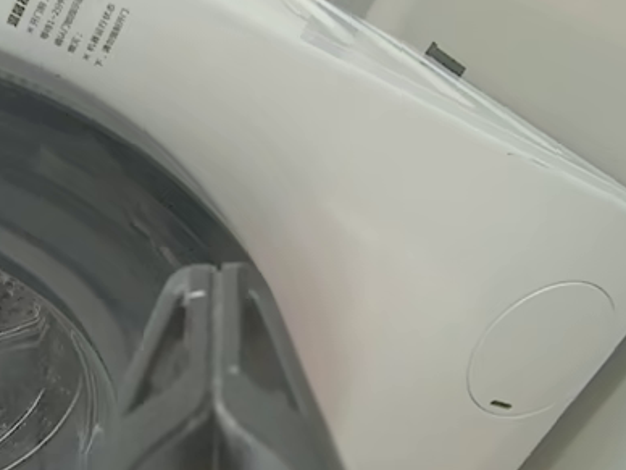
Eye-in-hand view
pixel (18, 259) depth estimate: 39 cm
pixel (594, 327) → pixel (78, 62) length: 37 cm
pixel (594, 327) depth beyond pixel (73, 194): 17 cm
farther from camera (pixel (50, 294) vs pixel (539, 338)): pixel (539, 338)
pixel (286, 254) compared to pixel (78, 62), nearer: pixel (78, 62)
